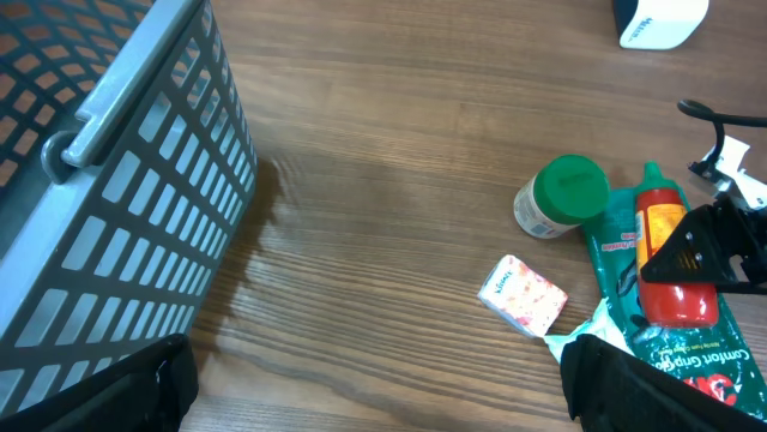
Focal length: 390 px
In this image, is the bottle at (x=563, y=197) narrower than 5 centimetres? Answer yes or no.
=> no
